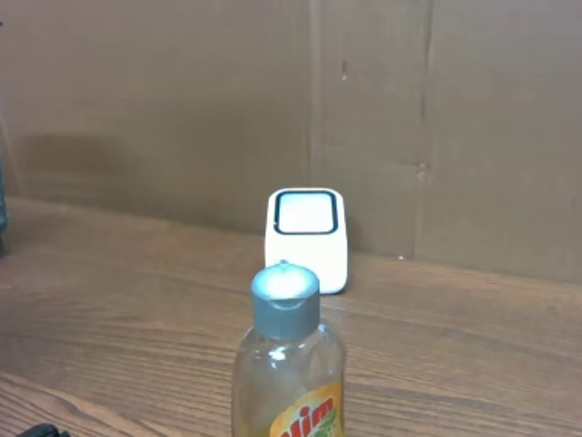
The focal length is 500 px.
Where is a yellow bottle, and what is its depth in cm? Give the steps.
Location: (287, 392)
Endpoints: (232, 406), (341, 406)
Span in pixels = 341 - 232 = 109 px
Physical span ≈ 5.3 cm
Distance = focal length · physical span / span in pixels = 500 · 5.3 / 109 = 24.3 cm
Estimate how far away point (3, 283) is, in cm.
58.5
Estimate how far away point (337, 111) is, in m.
0.624
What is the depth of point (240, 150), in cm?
70.3
